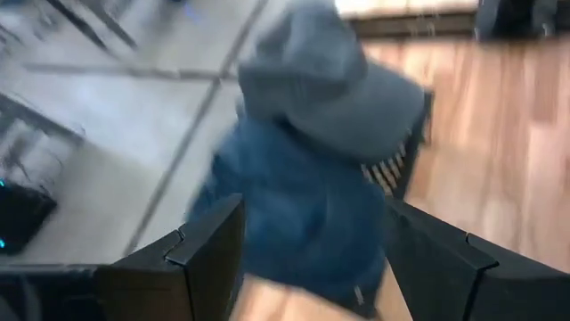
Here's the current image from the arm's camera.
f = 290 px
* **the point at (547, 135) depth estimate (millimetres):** 466
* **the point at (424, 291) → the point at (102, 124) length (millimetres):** 3085
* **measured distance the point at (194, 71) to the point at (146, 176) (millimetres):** 971
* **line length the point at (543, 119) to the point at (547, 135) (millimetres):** 33
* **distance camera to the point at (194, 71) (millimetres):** 2443
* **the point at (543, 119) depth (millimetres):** 480
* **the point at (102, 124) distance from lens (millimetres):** 2611
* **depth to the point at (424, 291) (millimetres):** 77
